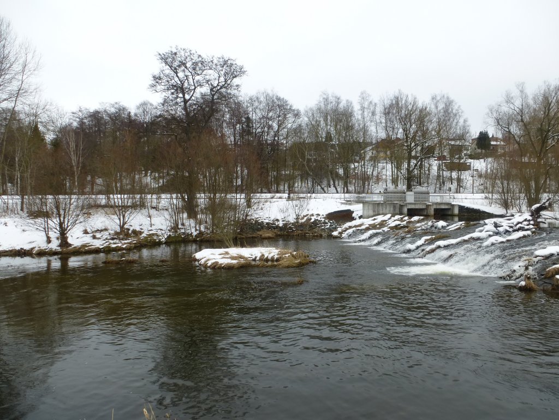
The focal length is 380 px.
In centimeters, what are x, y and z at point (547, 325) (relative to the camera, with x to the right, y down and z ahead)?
(606, 261, 850)

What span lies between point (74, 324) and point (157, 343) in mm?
2980

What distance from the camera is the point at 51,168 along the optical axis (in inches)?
974

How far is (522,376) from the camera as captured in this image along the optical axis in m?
6.22

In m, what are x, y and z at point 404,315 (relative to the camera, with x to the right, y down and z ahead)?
(3.20, 2.70, 9.64)

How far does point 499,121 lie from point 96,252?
3854 centimetres

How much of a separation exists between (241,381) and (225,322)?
3.20 meters

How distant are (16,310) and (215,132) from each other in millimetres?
25565

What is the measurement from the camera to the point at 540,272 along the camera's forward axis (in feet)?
41.7

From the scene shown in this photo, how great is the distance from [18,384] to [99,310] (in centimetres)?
450

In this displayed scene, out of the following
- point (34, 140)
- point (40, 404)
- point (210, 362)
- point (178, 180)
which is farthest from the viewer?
point (34, 140)

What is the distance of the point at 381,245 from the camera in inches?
962

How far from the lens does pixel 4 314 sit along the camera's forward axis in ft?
35.1

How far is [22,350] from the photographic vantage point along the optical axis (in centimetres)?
784

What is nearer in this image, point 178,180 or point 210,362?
point 210,362

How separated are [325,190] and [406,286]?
153 feet

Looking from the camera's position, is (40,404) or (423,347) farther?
(423,347)

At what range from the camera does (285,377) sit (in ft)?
21.3

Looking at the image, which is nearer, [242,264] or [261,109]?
[242,264]

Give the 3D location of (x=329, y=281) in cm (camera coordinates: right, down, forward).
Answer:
(186, 267, 1398)

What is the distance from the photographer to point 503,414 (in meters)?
5.21

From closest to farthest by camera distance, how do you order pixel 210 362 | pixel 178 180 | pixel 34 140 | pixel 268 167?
1. pixel 210 362
2. pixel 178 180
3. pixel 34 140
4. pixel 268 167

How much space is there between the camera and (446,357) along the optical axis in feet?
23.0
